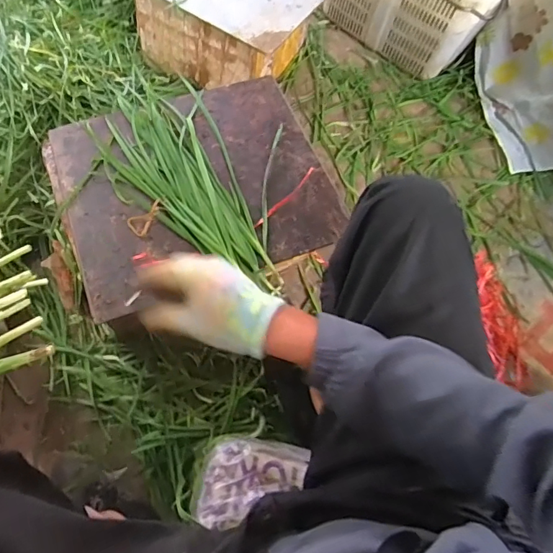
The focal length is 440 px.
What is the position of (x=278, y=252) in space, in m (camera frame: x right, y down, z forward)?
(-0.002, -0.044, 0.733)

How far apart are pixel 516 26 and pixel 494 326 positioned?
667mm

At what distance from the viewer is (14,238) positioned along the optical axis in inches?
34.43

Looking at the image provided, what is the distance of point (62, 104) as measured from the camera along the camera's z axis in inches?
38.17

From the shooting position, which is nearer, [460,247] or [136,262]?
[460,247]

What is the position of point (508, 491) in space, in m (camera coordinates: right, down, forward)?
(0.172, 0.158, 0.402)

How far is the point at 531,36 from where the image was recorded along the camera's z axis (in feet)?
3.25

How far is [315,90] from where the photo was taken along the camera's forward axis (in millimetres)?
1175

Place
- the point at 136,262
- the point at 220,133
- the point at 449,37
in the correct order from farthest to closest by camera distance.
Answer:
the point at 449,37 > the point at 220,133 > the point at 136,262

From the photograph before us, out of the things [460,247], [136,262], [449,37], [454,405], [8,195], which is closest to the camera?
[454,405]

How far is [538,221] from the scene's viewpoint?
1160 mm

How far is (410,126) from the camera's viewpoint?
1.16 meters

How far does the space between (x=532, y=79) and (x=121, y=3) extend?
108.3 centimetres

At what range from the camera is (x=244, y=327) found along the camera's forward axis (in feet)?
1.36

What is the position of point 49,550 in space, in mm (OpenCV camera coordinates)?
(-204, 238, 415)

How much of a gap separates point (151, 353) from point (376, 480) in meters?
0.49

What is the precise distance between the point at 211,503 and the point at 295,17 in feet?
2.87

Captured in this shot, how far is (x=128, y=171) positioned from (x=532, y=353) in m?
0.92

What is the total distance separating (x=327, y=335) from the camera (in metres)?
0.42

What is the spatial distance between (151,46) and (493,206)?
0.94m

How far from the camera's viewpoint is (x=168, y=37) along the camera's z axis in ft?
3.22

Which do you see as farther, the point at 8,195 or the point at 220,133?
the point at 8,195

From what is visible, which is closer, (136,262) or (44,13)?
(136,262)
